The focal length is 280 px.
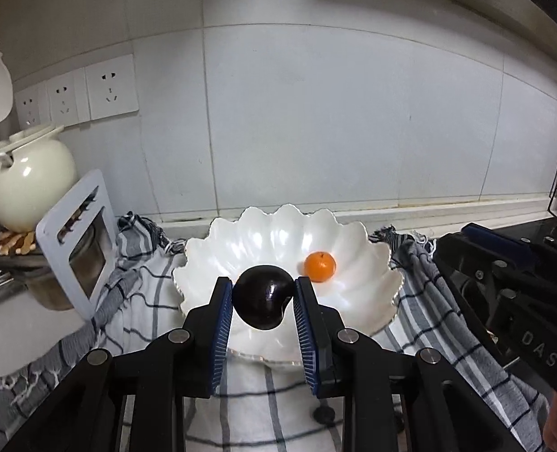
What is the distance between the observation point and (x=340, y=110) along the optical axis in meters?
0.396

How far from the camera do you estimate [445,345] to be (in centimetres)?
28.3

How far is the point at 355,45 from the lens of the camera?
340mm

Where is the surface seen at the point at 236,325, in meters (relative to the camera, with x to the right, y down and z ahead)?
(-0.050, 0.124, 0.324)

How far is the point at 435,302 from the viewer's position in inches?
12.77

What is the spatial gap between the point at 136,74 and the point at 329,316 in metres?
0.406

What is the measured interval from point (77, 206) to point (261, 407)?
1.093 ft

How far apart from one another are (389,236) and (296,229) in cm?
15.9

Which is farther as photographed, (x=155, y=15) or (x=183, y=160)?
(x=183, y=160)

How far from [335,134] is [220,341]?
39.6 centimetres

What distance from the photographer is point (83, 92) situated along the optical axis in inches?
12.20

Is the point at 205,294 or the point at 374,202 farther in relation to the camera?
the point at 374,202

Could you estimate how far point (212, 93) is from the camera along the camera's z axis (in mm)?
358

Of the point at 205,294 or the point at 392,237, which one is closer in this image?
the point at 205,294

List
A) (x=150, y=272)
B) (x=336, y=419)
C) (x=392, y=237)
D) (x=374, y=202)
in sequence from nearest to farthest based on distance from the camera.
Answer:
(x=336, y=419)
(x=150, y=272)
(x=392, y=237)
(x=374, y=202)

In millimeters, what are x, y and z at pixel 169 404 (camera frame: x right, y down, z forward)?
(-24, 41, 50)

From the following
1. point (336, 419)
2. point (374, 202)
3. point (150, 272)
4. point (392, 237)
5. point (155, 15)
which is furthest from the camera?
point (374, 202)

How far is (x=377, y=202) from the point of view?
499 millimetres

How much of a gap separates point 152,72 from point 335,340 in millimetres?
406

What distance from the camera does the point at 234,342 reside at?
29.0 centimetres

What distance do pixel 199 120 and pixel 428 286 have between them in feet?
1.349

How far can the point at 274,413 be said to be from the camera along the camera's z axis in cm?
23.7

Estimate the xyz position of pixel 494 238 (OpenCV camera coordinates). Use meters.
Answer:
(0.137, 0.010, 0.135)
